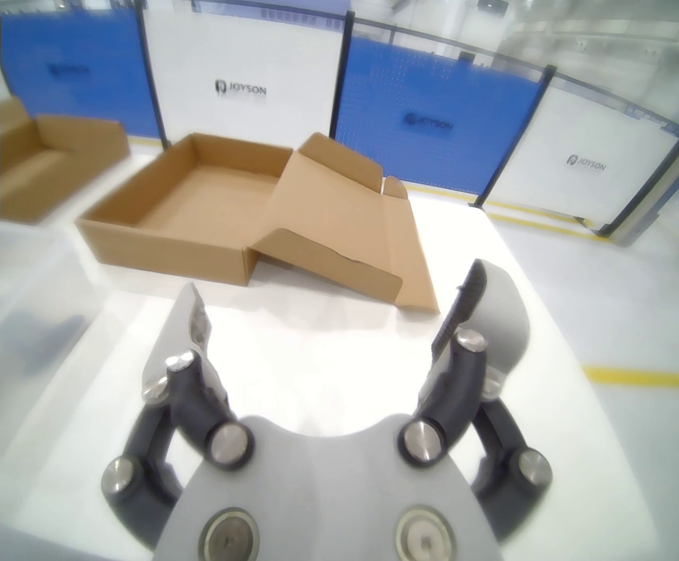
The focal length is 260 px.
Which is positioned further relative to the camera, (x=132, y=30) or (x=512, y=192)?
(x=512, y=192)

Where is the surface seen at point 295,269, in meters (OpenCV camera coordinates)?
(-0.057, -0.002, 0.372)

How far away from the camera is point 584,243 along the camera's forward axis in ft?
8.16

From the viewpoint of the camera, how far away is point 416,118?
2.03 m

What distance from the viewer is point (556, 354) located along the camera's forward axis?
1.103 ft

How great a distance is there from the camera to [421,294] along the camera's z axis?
37.0cm

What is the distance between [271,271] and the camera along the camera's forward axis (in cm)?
36.2

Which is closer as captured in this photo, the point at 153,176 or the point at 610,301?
the point at 153,176

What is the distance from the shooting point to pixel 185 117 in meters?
2.14

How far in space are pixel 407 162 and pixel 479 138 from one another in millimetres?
624

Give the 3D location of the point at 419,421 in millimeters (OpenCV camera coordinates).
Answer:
(20, 36, 60)

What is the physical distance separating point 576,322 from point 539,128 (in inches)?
63.65

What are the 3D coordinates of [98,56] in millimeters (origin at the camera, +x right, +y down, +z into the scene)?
(-1892, -1727, 1837)

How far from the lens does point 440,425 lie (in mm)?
62

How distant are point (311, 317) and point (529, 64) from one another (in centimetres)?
260.1

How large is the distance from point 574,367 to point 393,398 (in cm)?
27.0

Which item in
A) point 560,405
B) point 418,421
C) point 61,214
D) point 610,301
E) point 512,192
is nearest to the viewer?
point 418,421

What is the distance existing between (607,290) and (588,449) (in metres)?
2.69

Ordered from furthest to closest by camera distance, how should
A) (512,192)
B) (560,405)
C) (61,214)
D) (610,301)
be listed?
(512,192), (610,301), (61,214), (560,405)

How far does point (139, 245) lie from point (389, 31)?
2.21 metres

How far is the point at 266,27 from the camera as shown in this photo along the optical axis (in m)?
1.70

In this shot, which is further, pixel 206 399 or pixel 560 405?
pixel 560 405

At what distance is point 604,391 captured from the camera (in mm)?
1342
